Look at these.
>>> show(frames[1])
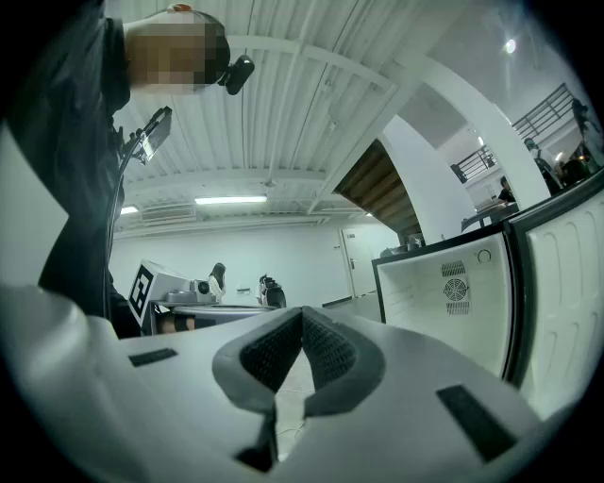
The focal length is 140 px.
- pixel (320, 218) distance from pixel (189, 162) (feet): 9.8
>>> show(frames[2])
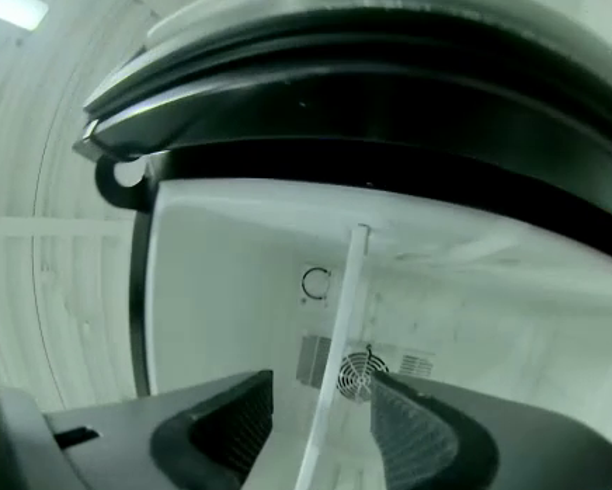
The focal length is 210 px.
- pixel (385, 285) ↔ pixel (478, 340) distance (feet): 0.6
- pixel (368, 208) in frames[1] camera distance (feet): 9.4
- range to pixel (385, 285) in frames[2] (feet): 0.9
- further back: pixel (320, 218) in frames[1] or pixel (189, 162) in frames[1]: pixel (320, 218) in frames[1]
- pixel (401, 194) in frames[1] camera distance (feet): 7.4
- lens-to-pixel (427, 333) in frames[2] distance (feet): 0.9
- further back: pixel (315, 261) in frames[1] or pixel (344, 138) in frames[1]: pixel (315, 261) in frames[1]
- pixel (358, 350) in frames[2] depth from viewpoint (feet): 0.9
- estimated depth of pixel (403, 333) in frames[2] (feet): 0.9
